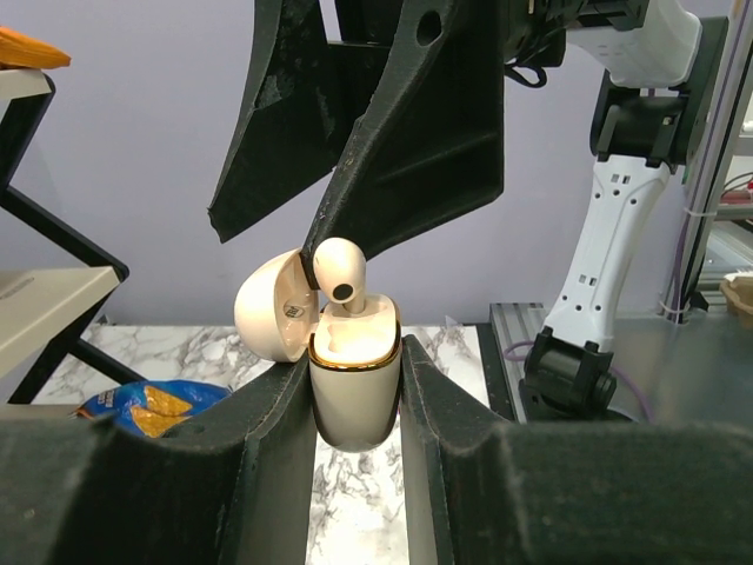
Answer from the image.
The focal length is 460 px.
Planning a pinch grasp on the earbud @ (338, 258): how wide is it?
around 1.3 centimetres
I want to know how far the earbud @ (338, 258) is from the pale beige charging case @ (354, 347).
around 2.7 centimetres
